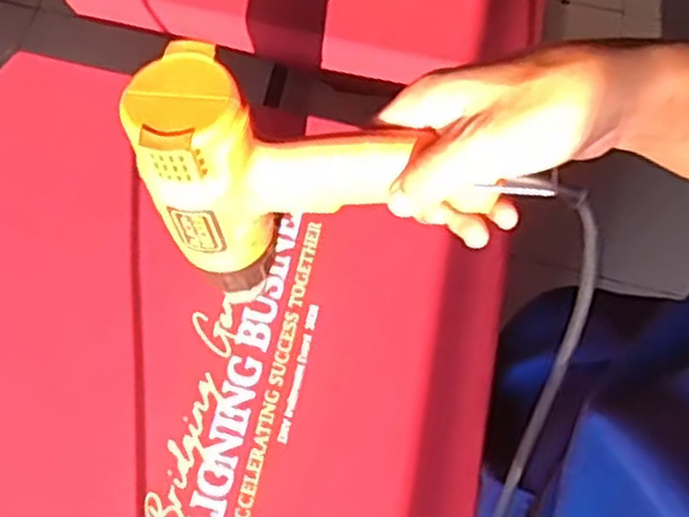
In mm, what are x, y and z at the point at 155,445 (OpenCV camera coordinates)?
(-132, 128, 540)

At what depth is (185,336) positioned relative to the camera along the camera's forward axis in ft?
1.853

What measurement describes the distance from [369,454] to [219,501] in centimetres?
10.7

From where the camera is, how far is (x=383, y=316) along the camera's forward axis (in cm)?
58.6

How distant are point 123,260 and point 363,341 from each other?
0.183 meters

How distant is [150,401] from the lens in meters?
0.549

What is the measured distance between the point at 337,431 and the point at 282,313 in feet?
0.295

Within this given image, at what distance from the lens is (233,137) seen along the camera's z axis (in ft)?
1.246

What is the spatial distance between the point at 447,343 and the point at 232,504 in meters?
0.185

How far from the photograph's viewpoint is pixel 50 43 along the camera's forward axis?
36.96 inches

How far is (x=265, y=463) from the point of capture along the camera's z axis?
1.794 feet

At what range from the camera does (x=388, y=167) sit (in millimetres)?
399

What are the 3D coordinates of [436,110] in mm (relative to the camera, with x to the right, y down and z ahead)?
(41, -71, 384)

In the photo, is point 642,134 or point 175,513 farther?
point 175,513

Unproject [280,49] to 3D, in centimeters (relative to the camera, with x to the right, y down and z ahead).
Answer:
(-5.9, -18.6, 69.4)

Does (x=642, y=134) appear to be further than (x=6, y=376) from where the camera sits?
No

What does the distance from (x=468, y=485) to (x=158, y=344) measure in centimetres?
23.1

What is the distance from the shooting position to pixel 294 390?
564mm

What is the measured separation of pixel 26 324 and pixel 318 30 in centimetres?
34.5

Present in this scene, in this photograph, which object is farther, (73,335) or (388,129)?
(73,335)

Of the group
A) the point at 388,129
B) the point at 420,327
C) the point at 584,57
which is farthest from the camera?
the point at 420,327

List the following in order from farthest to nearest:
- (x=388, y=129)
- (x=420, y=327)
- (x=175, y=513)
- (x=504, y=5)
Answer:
(x=504, y=5), (x=420, y=327), (x=175, y=513), (x=388, y=129)

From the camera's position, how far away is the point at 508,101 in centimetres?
36.0
